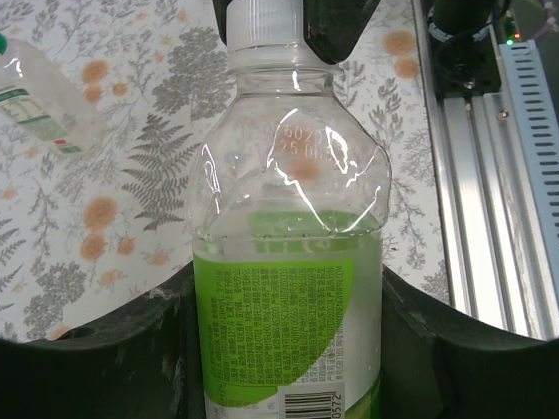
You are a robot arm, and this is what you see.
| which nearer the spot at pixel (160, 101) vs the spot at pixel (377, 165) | The spot at pixel (377, 165). |
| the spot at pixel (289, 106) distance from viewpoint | 0.099 metres. |
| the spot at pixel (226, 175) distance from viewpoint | 0.096 metres. |
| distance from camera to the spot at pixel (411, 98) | 0.444 metres. |
